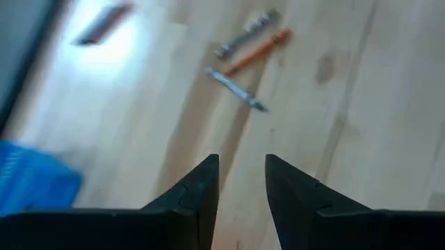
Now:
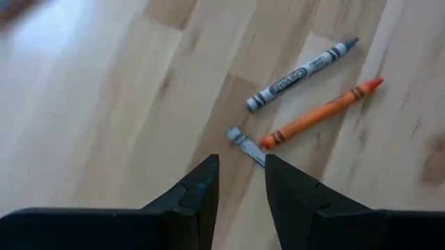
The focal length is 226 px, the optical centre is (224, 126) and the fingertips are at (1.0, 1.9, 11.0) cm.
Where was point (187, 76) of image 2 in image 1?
[185, 46]
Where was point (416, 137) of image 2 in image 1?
[313, 59]
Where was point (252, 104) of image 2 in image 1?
[218, 53]
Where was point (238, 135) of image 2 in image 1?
[211, 70]
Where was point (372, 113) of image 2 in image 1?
[286, 50]
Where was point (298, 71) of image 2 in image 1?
[244, 33]
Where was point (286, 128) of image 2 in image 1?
[237, 63]
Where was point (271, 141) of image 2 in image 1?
[230, 71]
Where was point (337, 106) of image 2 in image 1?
[263, 48]
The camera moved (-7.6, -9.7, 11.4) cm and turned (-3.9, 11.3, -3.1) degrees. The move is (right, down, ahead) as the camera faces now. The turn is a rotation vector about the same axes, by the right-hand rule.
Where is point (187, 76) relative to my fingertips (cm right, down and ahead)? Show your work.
In image 1: (185, 46)
Lens distortion: small
Corrected for the turn = (185, 46) rotated by (3.9, -11.3, 3.1) degrees = (140, 20)
Shift in y = 20 - 76 = -56 px
Pixels from centre = 20 - 126 = -106 px
Depth = (focal length · move down - pixels from centre · move ahead) / shift = (226 · (-9.7) - (-106) · 11.4) / (-56) = (-2192.2 - (-1208.4)) / (-56) = -983.8 / (-56) = 17.6 cm
Right of the camera = (x - centre x) · depth / focal length = (187 - 224) · 17.6 / 226 = -2.9 cm
Down from the camera = (y - centre y) · depth / focal length = (76 - 126) · 17.6 / 226 = -3.9 cm
From the fingertips = (right, down, depth) - fingertips = (-2.9, -3.9, 17.6) - (1.0, 1.9, 11.0) = (-3.9, -5.8, 6.6) cm
Between the fingers? no
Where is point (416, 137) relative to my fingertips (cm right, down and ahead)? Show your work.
In image 1: (313, 59)
Lens distortion: small
Corrected for the turn = (313, 59) rotated by (3.9, -11.3, 3.1) degrees = (270, 50)
Shift in x = 270 - 416 = -146 px
Pixels from centre = 270 - 224 = 46 px
Depth = (focal length · move right - pixels from centre · move ahead) / shift = (226 · (-7.6) - 46 · 11.4) / (-146) = (-1717.6 - 524.4) / (-146) = -2242 / (-146) = 15.4 cm
Right of the camera ≈ 13.3 cm
Down from the camera ≈ 0.7 cm
From the fingertips = (right, down, depth) - fingertips = (13.3, 0.7, 15.4) - (1.0, 1.9, 11.0) = (12.3, -1.2, 4.4) cm
Between the fingers? no
